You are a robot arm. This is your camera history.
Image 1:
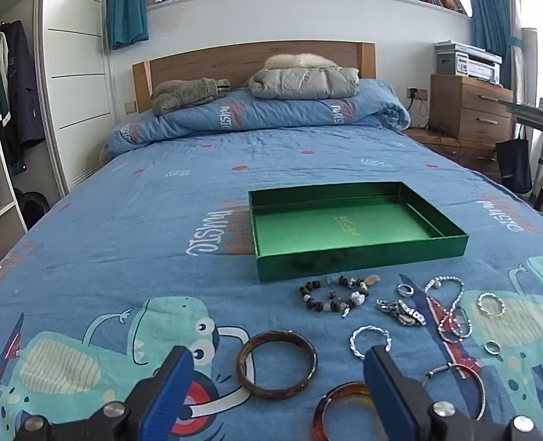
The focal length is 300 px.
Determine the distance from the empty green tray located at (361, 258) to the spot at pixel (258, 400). 20.9cm
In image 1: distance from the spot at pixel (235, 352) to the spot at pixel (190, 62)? 190.7cm
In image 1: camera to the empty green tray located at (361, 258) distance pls 35.2cm
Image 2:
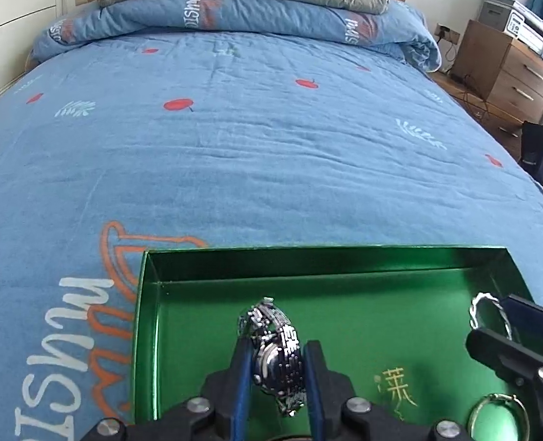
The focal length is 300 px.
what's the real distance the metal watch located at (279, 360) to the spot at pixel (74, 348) 13.7cm
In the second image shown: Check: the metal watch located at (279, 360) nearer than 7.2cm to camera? no
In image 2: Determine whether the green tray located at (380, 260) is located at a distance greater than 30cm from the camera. no
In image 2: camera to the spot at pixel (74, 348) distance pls 14.6cm
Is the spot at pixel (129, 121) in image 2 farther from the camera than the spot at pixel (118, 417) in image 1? yes
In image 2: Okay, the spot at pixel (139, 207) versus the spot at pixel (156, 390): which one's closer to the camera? the spot at pixel (156, 390)
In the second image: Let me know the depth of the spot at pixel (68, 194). 24.3cm
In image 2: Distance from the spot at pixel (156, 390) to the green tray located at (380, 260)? 16.8cm
